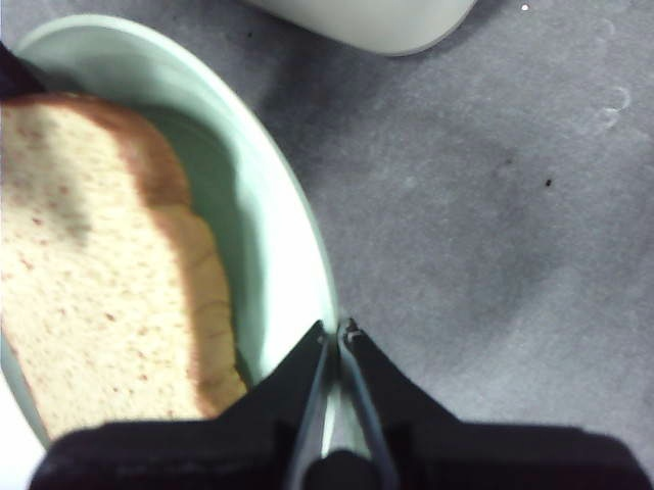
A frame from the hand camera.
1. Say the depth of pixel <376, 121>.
Seen from the camera, pixel <376, 121> lies at a depth of 0.294 m.
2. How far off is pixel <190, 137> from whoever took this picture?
The camera's distance to pixel <190, 137> comes out to 0.168 m.
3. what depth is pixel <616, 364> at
Measured from the camera, pixel <616, 364> is 0.243 m away.
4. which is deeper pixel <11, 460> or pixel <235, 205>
Of the pair pixel <11, 460> and pixel <235, 205>, the one farther out is pixel <11, 460>.
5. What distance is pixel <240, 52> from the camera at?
The camera sees pixel <240, 52> at a depth of 0.329 m.
